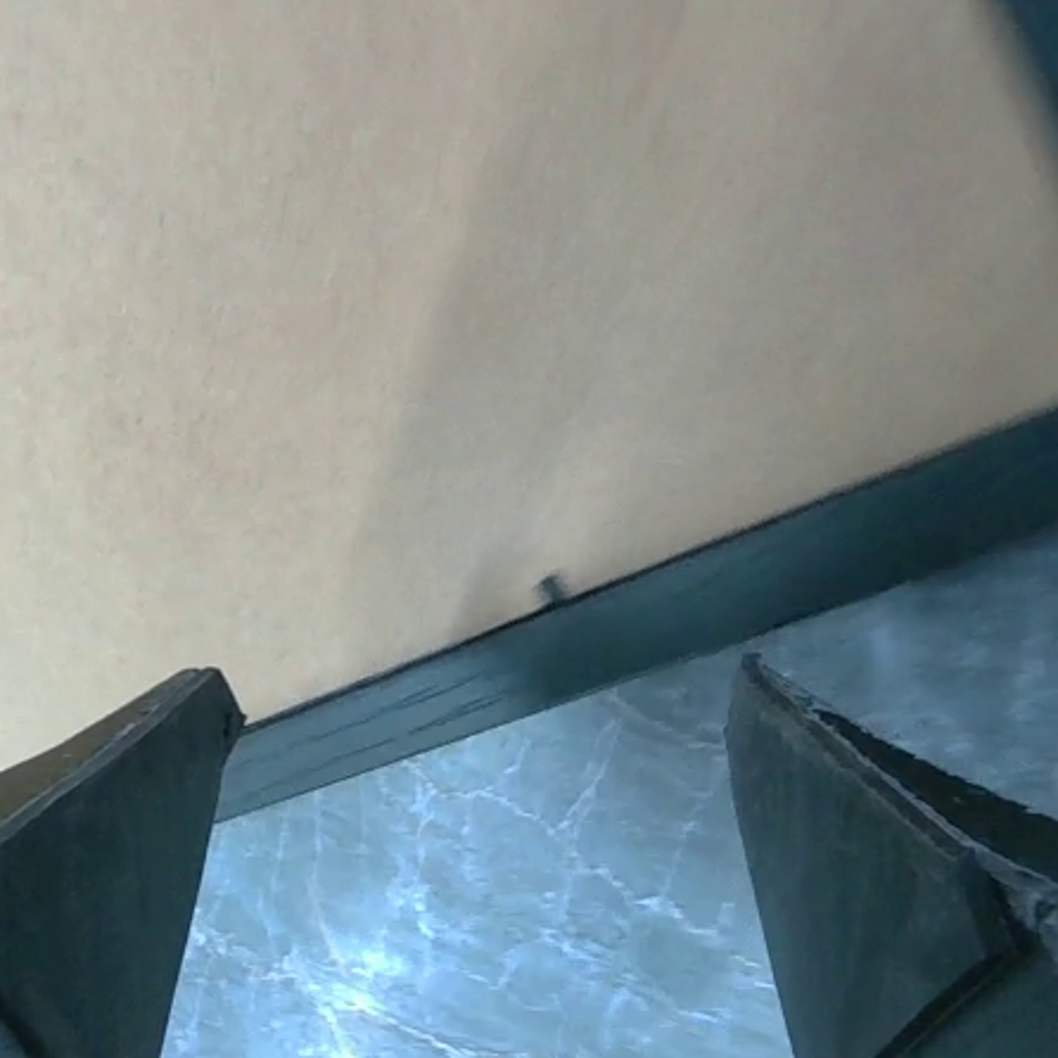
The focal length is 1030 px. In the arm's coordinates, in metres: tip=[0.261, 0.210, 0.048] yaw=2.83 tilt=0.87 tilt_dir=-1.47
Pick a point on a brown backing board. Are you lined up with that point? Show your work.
Brown backing board: at (255, 326)
Spot straight below the gripper: (571, 641)
Gap right in the picture ≈ -0.068 m
Gap up in the picture ≈ 0.059 m
Picture right, in the arm's axes = (cos(yaw), sin(yaw)) = (cos(2.83), sin(2.83)) = (-0.952, 0.307)
Picture up, in the arm's axes = (-sin(yaw), cos(yaw)) = (-0.307, -0.952)
Move = gap right · picture right + gap up · picture up = -0.068 · (-0.952, 0.307) + 0.059 · (-0.307, -0.952) = (0.047, -0.077) m
Target = tip + move = (0.261, 0.210) + (0.047, -0.077) = (0.308, 0.133) m
Distance to move = √(0.047² + (-0.077)²) = 0.090 m
Lined up (within 0.02 m)? 0.090 ≥ 0.02, so no
